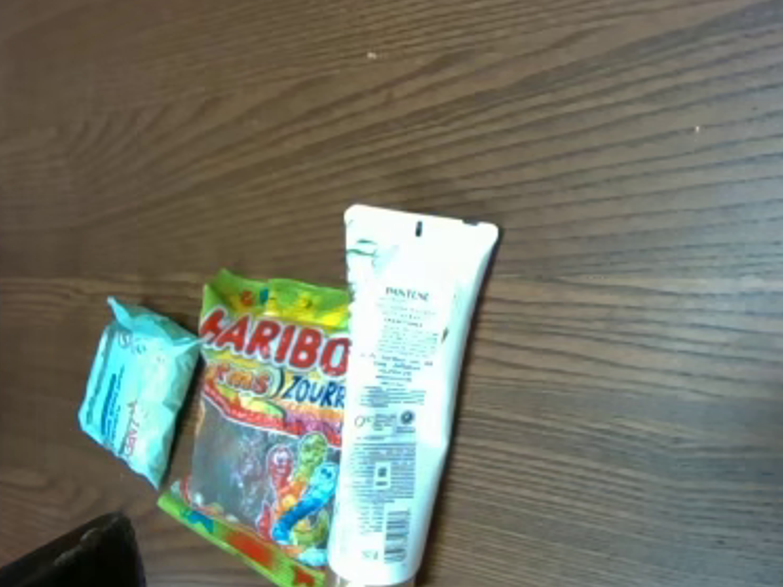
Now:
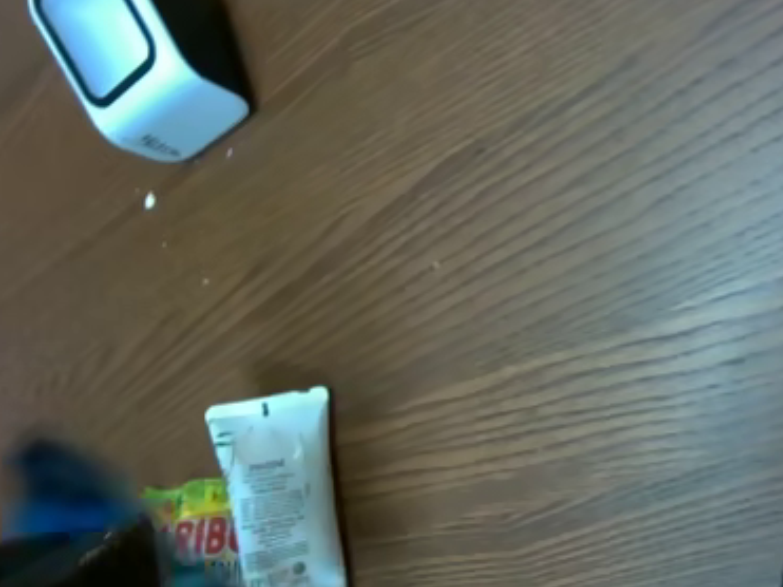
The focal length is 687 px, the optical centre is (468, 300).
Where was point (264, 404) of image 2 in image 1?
[419, 222]
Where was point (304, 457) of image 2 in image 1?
[453, 298]
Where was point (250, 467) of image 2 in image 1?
[387, 290]
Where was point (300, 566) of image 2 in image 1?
[409, 416]
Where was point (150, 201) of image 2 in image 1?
out of view
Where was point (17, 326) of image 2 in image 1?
[104, 36]
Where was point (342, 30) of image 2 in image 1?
out of view
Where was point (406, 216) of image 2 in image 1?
[679, 56]
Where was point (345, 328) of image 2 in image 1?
[543, 166]
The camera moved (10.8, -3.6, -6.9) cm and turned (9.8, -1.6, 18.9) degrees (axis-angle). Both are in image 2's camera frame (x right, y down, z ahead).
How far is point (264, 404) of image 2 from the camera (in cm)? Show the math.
Match in image 1: (419, 222)
Lens distortion: small
Without the rotation = (419, 222) rotated by (-9.8, 1.6, -18.9) degrees = (435, 355)
Disparity in x = 435 − 264 = 171 px
Pixels from centre = 435 − 468 = -33 px
Depth = (focal length × move right − pixels from centre × move ahead) / disparity = (687 × 10.8 − (-33) × (-6.9)) / 171 = (7419.6 − 227.7) / 171 = 7191.9 / 171 = 42.1 cm
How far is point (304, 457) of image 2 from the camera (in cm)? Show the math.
Match in image 1: (453, 298)
Lens distortion: small
Without the rotation = (453, 298) rotated by (-9.8, 1.6, -18.9) degrees = (491, 416)
Disparity in x = 491 − 304 = 187 px
Pixels from centre = 491 − 468 = 23 px
Depth = (focal length × move right − pixels from centre × move ahead) / disparity = (687 × 10.8 − 23 × (-6.9)) / 187 = (7419.6 − (-158.7)) / 187 = 7578.3 / 187 = 40.5 cm
